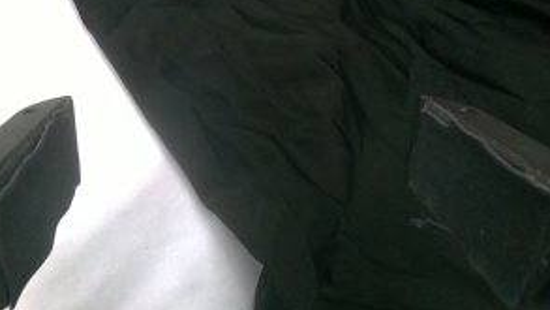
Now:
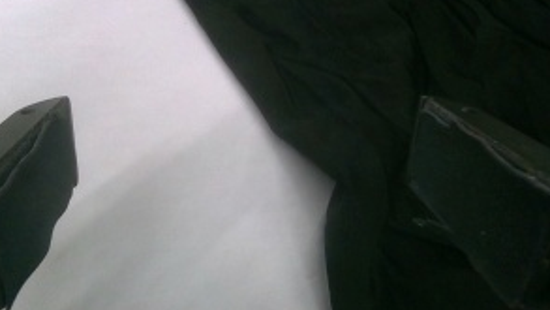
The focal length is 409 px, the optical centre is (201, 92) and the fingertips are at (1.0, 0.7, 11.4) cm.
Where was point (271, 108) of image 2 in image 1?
[199, 176]
